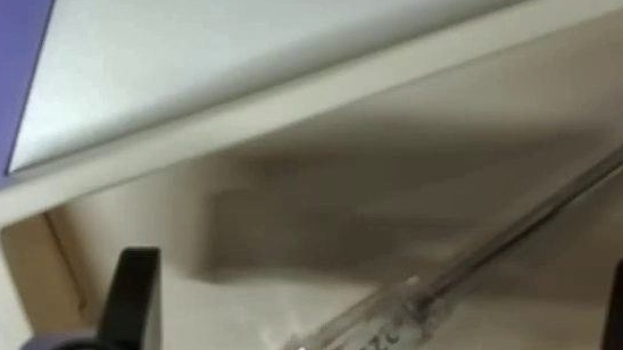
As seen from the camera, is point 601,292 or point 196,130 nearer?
point 196,130

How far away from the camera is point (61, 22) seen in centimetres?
16.9

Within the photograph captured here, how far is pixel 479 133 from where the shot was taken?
6.85 inches

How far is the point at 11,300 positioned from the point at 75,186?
26 mm

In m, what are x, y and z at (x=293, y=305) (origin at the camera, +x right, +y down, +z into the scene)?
(-0.004, 0.028, 0.182)

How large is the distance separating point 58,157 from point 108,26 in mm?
31

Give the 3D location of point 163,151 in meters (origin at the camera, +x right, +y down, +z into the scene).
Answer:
(-0.029, -0.004, 0.158)

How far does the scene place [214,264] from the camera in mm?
179

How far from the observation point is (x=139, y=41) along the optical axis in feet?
0.560

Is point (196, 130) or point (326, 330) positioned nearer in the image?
point (196, 130)

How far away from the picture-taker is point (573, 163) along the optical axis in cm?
17.6

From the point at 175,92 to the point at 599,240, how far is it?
94 mm

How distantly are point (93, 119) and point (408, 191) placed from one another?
2.69 inches

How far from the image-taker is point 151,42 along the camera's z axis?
6.72 inches

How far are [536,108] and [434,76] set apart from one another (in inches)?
0.85

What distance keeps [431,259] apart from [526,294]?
2.2 centimetres

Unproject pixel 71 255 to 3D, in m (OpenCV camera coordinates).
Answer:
(-0.053, 0.018, 0.178)

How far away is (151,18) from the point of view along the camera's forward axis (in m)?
0.170

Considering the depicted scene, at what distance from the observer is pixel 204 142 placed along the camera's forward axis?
160 millimetres

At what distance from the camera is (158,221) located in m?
0.177
